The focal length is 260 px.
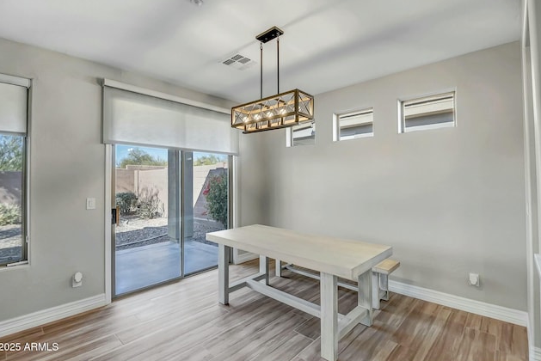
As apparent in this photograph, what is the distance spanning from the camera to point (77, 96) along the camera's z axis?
284 cm

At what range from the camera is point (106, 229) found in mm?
3026

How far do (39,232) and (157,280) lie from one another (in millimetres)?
1485

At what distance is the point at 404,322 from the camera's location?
2574mm

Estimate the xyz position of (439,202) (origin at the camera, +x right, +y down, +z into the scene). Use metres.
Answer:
(1.94, 0.25, 2.96)

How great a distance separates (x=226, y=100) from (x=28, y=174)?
9.11ft

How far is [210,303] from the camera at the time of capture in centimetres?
300

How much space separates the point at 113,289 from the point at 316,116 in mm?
3642

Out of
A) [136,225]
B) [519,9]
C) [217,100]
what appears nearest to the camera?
[519,9]

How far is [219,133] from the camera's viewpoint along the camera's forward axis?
13.6 ft

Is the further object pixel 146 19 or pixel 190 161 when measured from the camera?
pixel 190 161

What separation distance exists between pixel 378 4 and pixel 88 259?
377 cm

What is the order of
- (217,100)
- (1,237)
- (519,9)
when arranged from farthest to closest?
(217,100), (1,237), (519,9)

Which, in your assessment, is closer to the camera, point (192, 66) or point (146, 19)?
point (146, 19)

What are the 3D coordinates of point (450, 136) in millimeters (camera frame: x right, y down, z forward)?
(2021, -498, 2888)

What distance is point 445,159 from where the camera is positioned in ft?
9.57

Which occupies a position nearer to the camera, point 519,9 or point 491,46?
point 519,9

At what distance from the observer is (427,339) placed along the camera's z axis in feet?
7.52

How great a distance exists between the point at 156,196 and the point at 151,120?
1.02m

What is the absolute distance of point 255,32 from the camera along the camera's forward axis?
2.38m

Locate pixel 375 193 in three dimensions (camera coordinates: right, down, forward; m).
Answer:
(1.41, 0.18, 3.45)

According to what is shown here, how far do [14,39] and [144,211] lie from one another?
214cm

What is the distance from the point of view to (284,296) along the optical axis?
2.67 m
